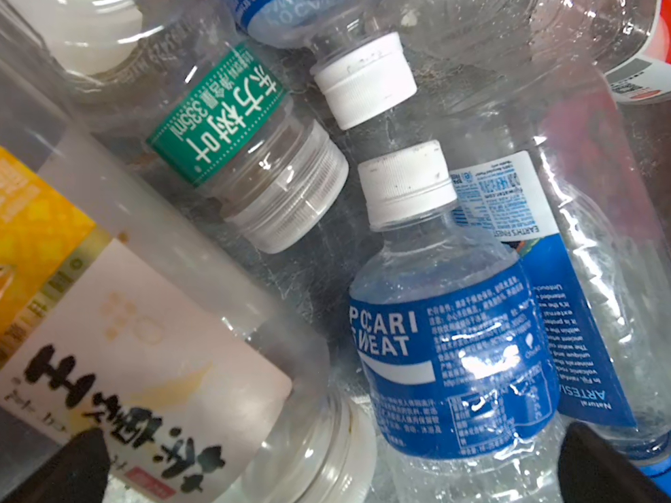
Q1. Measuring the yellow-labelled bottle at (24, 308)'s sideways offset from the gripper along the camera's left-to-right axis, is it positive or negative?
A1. negative

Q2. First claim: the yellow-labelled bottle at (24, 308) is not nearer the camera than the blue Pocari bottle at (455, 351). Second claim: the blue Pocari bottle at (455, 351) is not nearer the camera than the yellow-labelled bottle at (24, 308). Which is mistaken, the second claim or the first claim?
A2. the first claim

